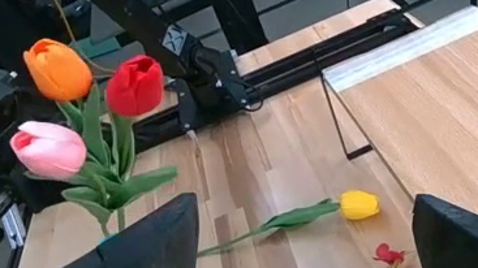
Suppose the yellow tulip seen at [358, 202] were placed in the red tulip seen at [136, 85]'s spot. Would it appear larger in the camera image than it does now?
Answer:
yes
If you cut the photo vertically between the yellow tulip seen at [358, 202] and the red tulip seen at [136, 85], would the red tulip seen at [136, 85] be on the right-hand piece?
Answer:
no
If the gripper moved a little to the left in this view, would it get closer to the orange tulip seen at [57, 67]?
Answer:
yes
Compared with the spot now at the image centre, does the orange tulip seen at [57, 67] slip out of the picture later or earlier when the camera turns left?
Answer:
later
After swapping the red tulip seen at [136, 85] with the yellow tulip seen at [358, 202], is the red tulip seen at [136, 85] on the left or right side of the yellow tulip seen at [358, 202], as seen by the camera?
Answer:
right
If the gripper traveled in a straight line from the camera to each object, which trip would be longer, the orange tulip seen at [57, 67] or the yellow tulip seen at [358, 202]?
Answer:
the yellow tulip
